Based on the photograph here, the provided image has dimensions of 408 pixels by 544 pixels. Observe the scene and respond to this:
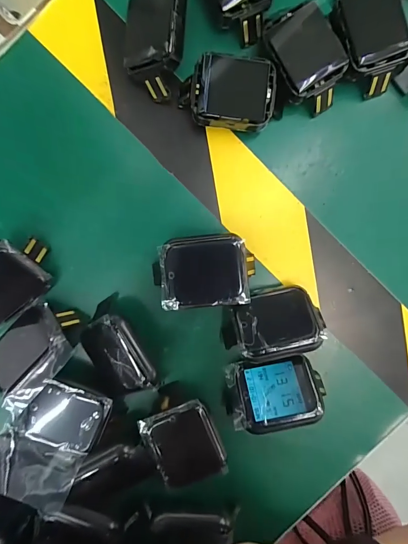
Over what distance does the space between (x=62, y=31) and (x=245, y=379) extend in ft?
0.675

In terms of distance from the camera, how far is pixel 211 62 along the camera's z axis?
0.153 meters

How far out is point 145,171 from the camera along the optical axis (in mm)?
173

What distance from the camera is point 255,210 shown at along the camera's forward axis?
17.6 cm

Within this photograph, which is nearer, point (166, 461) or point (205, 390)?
point (166, 461)

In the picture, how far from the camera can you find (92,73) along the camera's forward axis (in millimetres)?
166

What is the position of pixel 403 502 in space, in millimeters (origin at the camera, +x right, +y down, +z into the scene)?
(617, 710, 983)

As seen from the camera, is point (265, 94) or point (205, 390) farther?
point (205, 390)

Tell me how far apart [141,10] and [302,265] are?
0.151 meters

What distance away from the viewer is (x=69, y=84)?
0.549ft

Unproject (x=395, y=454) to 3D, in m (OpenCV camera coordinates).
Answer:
(0.611, 0.580, 1.014)

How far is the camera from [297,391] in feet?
0.543

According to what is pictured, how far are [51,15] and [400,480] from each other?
1.328 meters

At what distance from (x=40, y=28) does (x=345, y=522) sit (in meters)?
0.441

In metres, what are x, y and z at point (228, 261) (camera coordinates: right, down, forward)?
(0.013, -0.005, 0.163)

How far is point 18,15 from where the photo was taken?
0.525 feet

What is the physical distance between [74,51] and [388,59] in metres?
0.160

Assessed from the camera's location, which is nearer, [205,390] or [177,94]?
[177,94]

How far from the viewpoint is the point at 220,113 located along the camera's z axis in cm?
15.6

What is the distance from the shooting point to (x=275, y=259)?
0.581 feet

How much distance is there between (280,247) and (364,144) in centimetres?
8.8
